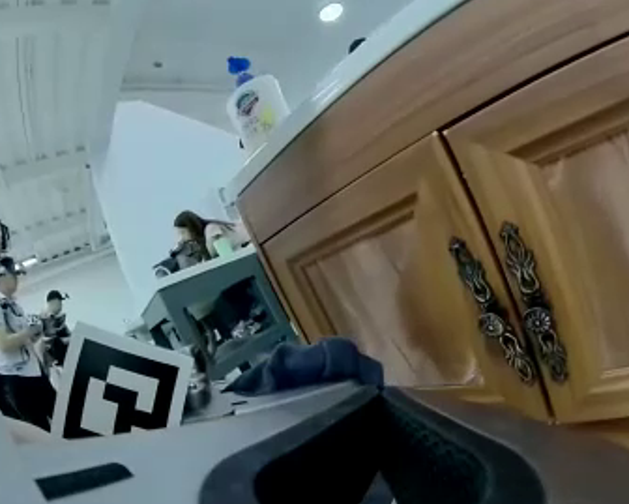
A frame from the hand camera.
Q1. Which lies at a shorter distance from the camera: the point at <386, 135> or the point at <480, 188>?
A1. The point at <480, 188>.

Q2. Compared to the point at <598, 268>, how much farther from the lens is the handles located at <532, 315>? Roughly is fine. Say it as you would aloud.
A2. Three centimetres.

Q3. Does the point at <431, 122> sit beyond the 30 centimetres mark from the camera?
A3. No.

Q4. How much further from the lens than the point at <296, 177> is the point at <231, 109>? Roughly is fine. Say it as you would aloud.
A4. Thirteen centimetres.

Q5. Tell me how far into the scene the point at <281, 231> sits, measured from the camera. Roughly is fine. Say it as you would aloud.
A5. Thirty-five centimetres.

